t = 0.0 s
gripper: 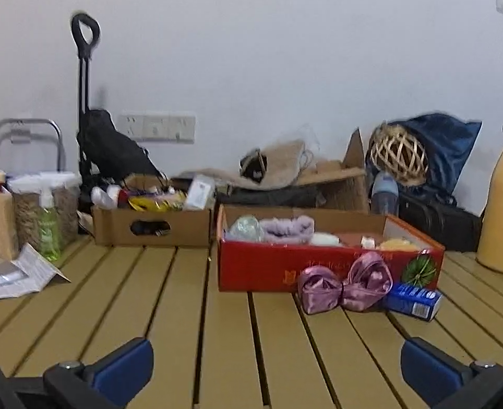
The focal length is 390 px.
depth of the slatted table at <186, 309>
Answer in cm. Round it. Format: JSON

{"value_cm": 45}

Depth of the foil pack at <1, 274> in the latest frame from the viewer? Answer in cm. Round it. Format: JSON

{"value_cm": 48}

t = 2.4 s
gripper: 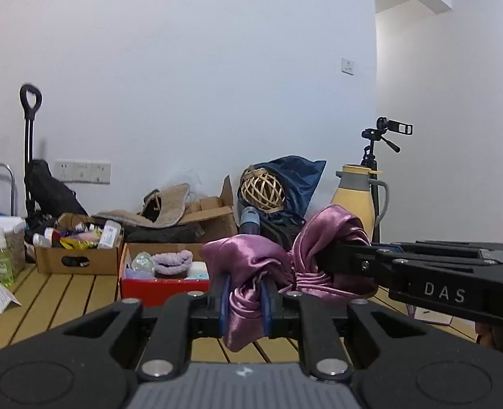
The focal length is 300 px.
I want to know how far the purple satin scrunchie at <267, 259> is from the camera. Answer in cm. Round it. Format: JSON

{"value_cm": 15}

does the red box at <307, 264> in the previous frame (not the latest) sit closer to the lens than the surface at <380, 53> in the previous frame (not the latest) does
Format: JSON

{"value": true}

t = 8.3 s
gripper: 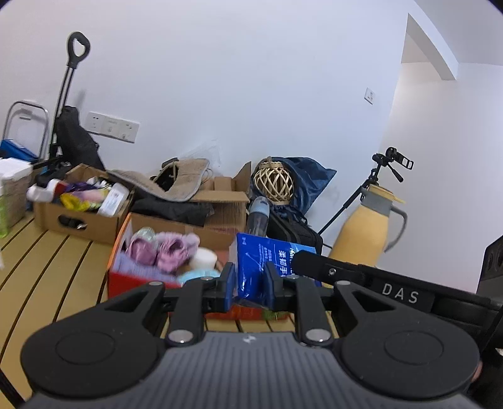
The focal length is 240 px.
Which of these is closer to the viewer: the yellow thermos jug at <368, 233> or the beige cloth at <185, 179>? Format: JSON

{"value": "yellow thermos jug"}

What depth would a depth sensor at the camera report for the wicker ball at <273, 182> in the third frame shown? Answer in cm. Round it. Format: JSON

{"value_cm": 101}

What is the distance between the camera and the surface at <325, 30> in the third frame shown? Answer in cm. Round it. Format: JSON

{"value_cm": 97}

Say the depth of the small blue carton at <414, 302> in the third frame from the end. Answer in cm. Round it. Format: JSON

{"value_cm": 45}

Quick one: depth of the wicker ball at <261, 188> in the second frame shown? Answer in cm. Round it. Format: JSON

{"value_cm": 123}

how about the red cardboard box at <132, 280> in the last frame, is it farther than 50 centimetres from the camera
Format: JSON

{"value": false}

